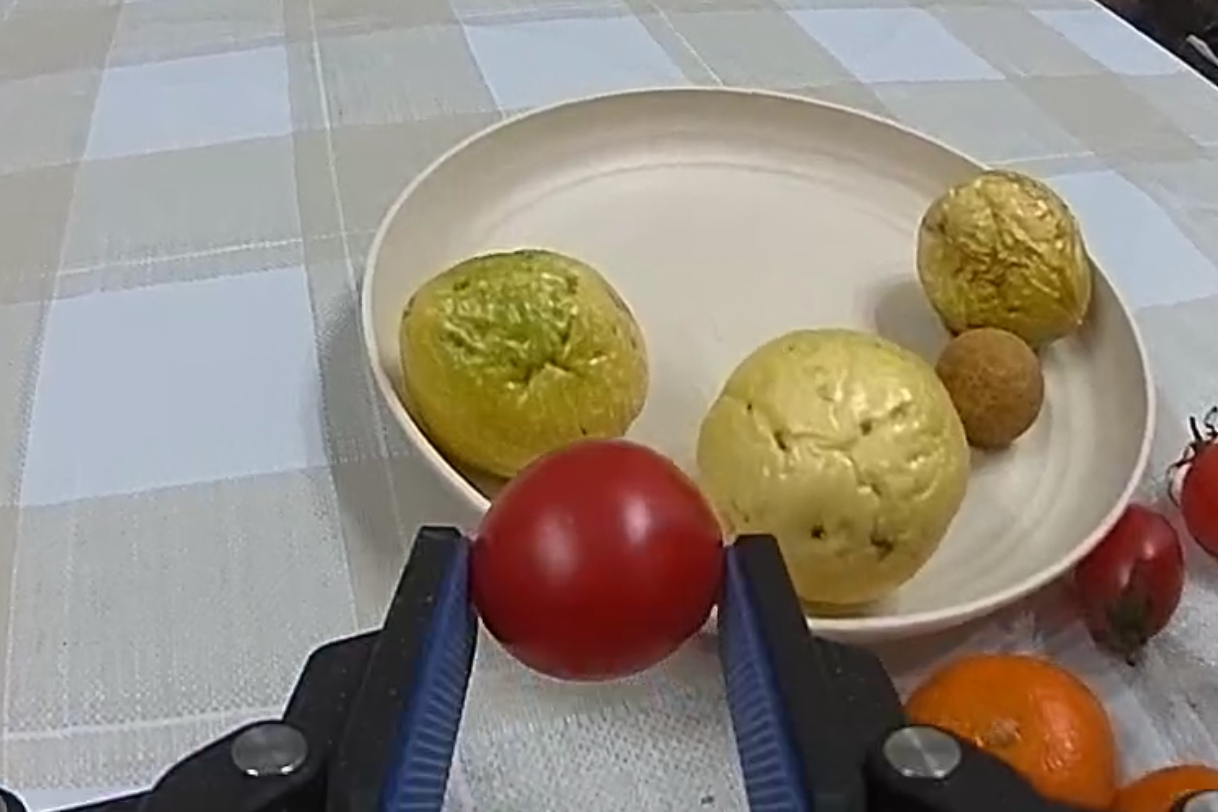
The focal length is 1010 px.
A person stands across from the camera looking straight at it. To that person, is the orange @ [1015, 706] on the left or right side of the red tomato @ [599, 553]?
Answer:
left
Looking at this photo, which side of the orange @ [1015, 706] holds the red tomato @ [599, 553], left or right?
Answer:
left
